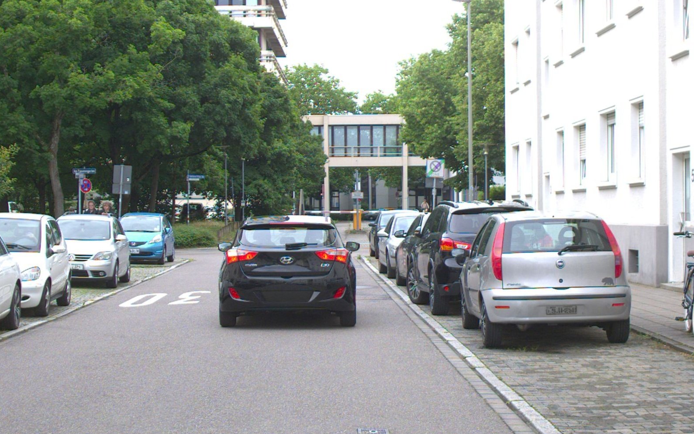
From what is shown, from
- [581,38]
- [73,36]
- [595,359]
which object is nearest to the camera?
[595,359]

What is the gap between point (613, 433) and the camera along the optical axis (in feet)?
34.3

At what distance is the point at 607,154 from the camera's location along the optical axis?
31.1 m

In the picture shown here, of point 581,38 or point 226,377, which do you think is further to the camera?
point 581,38

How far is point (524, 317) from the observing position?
53.0 ft

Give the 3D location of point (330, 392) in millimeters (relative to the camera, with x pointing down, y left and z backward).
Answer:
(1491, 136, -12856)

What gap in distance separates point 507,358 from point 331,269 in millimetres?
3703

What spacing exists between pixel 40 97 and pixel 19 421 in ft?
178

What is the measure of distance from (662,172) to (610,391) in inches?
545

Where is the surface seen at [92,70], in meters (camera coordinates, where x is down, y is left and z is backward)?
(-6.16, 10.78, -63.59)

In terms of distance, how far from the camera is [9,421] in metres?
11.3

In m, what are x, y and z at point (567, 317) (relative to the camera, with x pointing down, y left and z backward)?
(1.06, -2.35, -16.12)

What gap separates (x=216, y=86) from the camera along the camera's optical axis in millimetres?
67306

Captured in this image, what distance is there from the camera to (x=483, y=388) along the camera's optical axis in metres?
13.2

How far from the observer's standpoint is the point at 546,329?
1676 centimetres

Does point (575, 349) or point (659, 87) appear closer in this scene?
point (575, 349)

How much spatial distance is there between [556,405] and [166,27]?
5096 cm

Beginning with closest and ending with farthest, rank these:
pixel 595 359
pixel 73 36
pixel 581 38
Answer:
pixel 595 359 → pixel 581 38 → pixel 73 36

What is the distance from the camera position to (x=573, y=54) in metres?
37.2

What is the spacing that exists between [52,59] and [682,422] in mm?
55012

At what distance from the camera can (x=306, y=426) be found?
10756mm

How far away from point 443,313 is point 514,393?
10157mm

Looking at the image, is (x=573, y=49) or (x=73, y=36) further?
(x=73, y=36)
